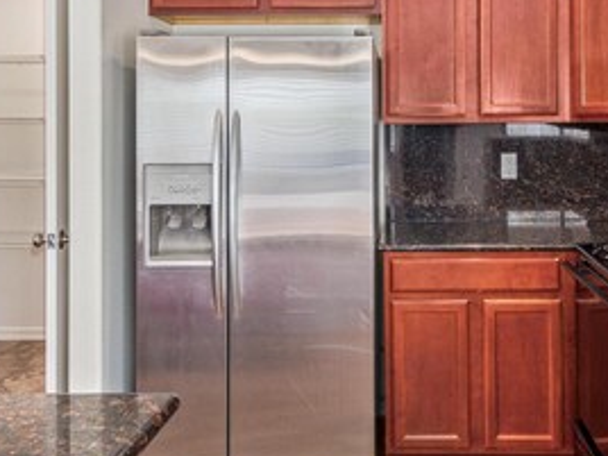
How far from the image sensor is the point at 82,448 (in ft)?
3.41

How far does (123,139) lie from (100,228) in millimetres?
374

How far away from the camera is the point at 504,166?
296 cm

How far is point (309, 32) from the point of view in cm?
306

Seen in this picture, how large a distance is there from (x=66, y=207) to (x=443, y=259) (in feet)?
4.58

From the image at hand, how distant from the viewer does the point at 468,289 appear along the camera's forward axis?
2.51 m

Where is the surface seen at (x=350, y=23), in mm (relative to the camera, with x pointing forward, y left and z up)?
(2907, -217, 935)

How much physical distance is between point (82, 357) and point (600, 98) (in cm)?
221

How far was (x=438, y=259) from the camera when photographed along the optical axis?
2516 millimetres

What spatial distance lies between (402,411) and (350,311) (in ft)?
1.53

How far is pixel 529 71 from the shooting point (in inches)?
102

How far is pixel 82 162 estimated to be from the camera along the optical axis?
98.6 inches

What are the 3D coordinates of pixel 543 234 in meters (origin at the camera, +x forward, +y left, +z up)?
(2.67, -1.01, -0.03)

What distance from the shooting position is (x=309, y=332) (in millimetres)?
2528

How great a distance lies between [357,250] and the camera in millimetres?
2458

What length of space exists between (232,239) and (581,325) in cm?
130

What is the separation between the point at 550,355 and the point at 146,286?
153 centimetres

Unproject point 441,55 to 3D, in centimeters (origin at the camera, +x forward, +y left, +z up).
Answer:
(265, -58, 73)
